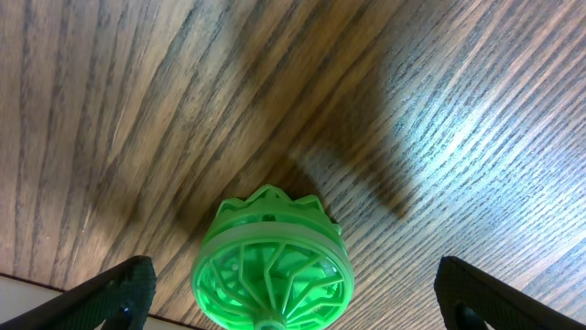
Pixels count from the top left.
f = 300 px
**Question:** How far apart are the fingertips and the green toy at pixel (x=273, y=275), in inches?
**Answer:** 0.4 inches

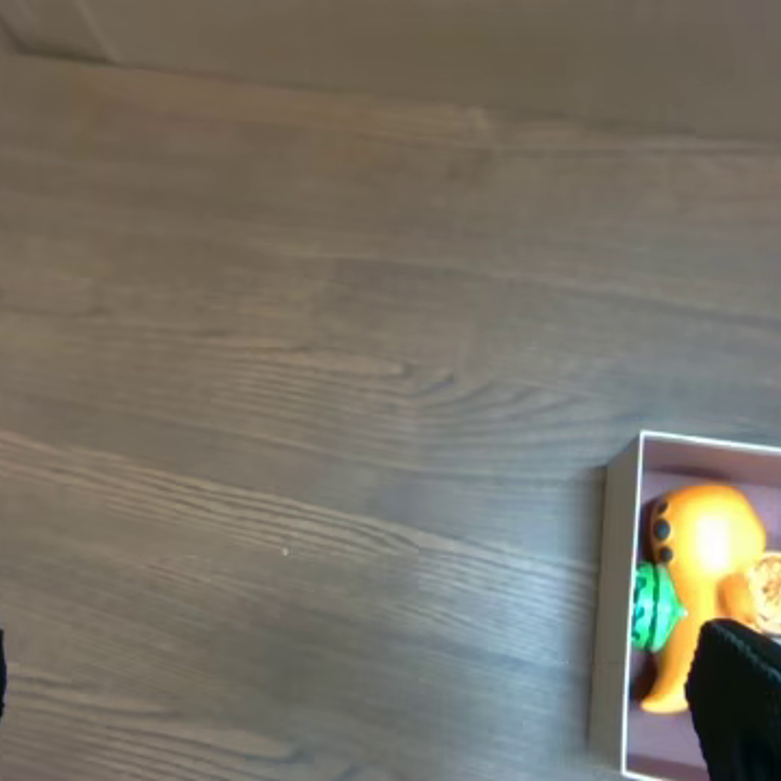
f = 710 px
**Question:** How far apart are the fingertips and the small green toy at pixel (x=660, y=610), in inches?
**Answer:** 15.1 inches

